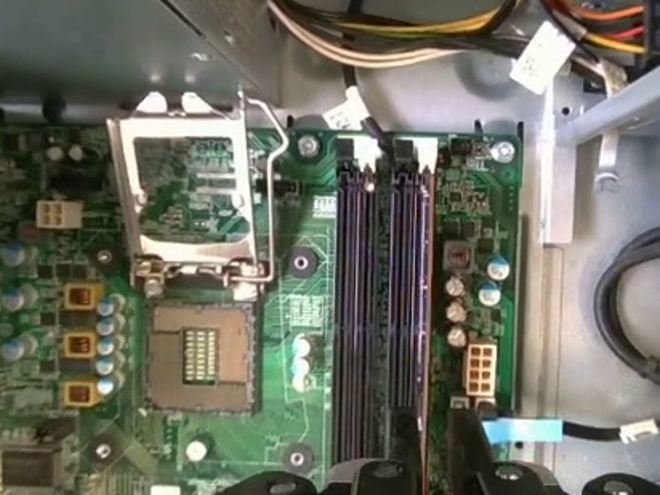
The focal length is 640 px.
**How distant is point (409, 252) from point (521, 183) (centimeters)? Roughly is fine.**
approximately 5 centimeters

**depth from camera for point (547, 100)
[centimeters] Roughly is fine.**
approximately 23 centimeters

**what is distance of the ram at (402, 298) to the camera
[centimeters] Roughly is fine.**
approximately 23 centimeters

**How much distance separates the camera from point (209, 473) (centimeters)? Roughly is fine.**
approximately 25 centimeters

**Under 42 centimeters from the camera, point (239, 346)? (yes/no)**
yes

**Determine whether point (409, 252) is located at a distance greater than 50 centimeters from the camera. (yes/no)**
no

